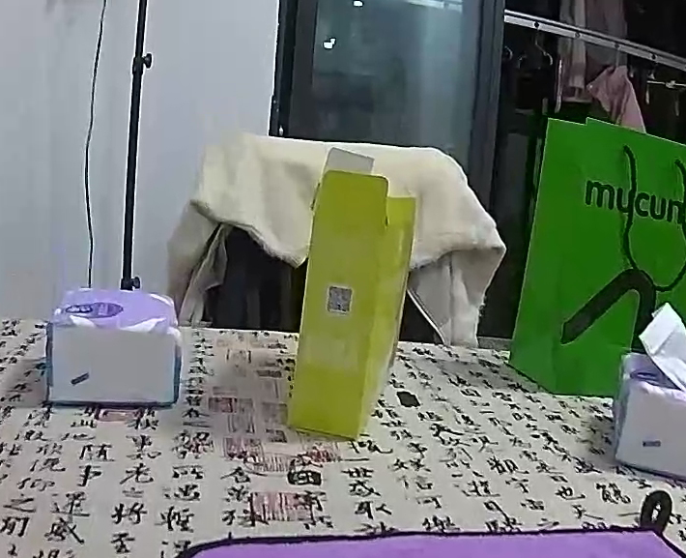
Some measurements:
**How far is the spot at pixel (552, 460) from where the picture was taken (m)? Digits only.**
0.504

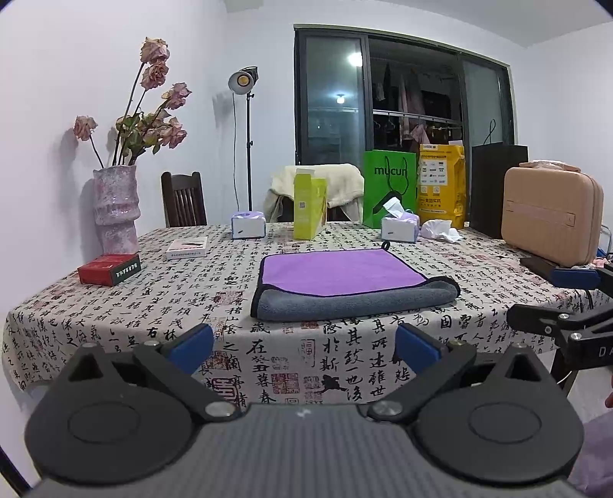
**How far is the spot at pixel (126, 309) from where the picture was taken (m)? Digits only.**
0.373

